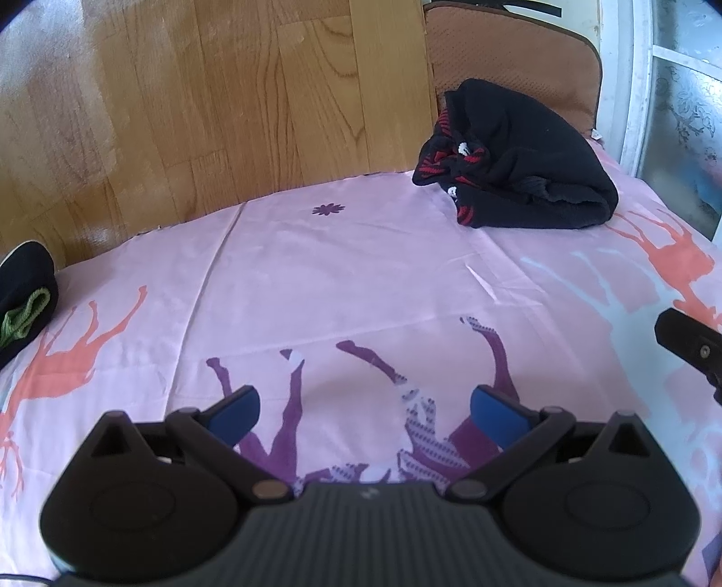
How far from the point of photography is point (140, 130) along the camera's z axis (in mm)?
296

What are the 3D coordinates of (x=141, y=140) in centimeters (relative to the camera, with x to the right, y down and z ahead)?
(-28.2, -20.6, 30.5)

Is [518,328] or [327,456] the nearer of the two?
[327,456]

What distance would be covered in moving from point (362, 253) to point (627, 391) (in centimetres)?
21.1

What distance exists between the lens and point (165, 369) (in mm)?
187

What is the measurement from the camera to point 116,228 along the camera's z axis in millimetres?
358

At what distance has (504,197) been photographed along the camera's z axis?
265 millimetres

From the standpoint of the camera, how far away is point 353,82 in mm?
333

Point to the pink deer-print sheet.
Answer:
(361,270)

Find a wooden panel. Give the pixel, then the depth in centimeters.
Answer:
(203, 113), 31.2 centimeters

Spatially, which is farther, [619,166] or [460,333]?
[619,166]

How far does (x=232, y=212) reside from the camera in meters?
0.37

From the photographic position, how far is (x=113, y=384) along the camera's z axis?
0.18 meters

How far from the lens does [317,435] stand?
151mm

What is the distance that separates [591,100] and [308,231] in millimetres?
526

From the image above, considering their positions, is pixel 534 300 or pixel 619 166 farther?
pixel 619 166

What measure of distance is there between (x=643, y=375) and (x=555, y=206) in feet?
0.55

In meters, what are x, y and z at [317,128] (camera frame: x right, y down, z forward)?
(-0.064, -0.216, 0.362)
